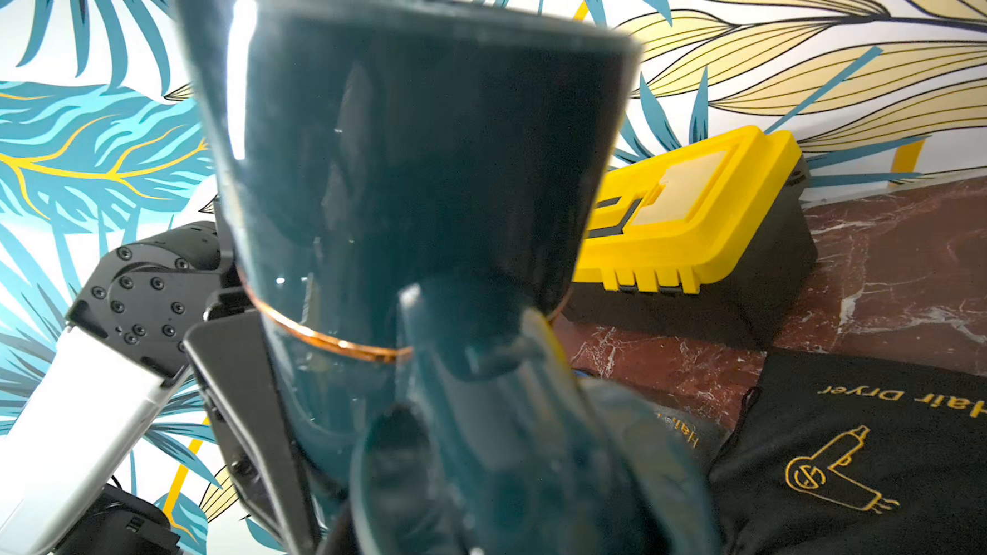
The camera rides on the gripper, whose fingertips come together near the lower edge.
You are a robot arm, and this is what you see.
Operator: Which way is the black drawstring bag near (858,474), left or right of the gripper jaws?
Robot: Right, no doubt.
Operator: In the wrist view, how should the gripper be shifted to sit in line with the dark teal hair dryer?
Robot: Move the gripper 0.01 metres to the left and 0.09 metres up.
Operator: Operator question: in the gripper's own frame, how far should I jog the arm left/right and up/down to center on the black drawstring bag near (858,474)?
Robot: Aligning the claw with the black drawstring bag near (858,474) in gripper coordinates takes 0.28 metres to the right and 0.12 metres down.
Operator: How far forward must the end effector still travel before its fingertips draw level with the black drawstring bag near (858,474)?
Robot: About 0.13 metres, forward only.
